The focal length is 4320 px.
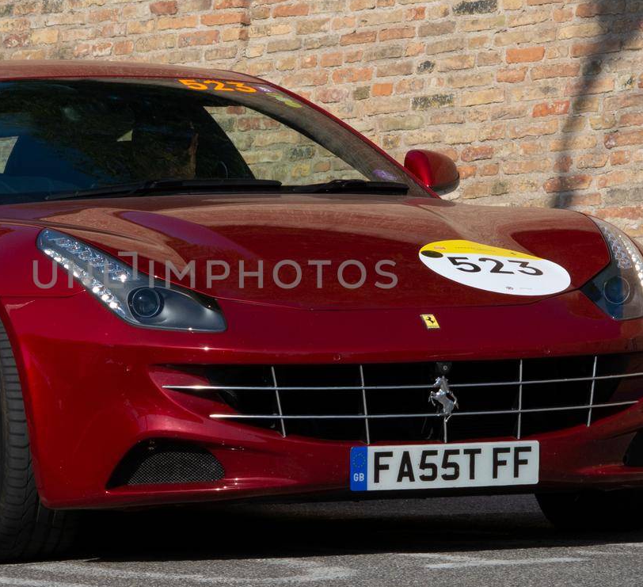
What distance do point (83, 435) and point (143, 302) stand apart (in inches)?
14.5

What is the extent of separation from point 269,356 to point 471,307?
654 mm

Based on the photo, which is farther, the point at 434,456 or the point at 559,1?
the point at 559,1

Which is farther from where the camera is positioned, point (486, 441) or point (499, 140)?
point (499, 140)

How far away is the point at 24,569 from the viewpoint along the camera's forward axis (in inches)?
440

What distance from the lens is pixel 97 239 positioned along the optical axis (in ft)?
36.3

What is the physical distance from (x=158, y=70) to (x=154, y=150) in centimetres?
128

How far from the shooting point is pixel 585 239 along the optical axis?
12.0 m

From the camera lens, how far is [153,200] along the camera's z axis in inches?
478

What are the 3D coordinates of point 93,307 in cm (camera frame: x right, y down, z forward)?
(-57, 4, 1076)

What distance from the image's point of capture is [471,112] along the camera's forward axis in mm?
26385

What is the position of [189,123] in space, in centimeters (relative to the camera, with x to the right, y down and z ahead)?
(-41, -53, 1357)

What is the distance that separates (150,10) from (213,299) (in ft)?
60.1

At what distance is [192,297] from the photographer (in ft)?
35.3

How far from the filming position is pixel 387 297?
429 inches

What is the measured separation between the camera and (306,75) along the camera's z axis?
91.0ft

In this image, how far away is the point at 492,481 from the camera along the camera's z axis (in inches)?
431

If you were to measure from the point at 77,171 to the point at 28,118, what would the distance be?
0.52 m

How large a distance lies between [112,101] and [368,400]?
9.48 ft

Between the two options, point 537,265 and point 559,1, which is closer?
point 537,265

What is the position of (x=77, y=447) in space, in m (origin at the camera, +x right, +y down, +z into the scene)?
(-0.60, 0.38, 10.67)
